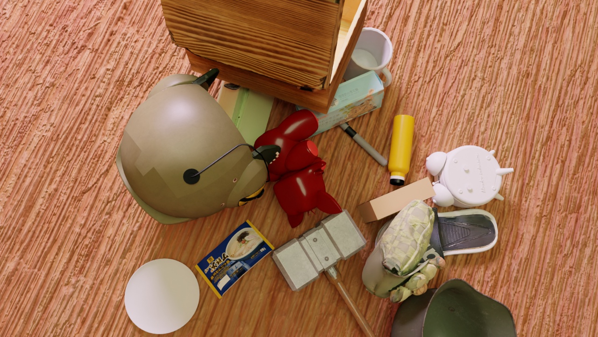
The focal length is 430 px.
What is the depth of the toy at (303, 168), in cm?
80.5
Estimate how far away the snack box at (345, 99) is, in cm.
86.2
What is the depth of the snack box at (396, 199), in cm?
84.7
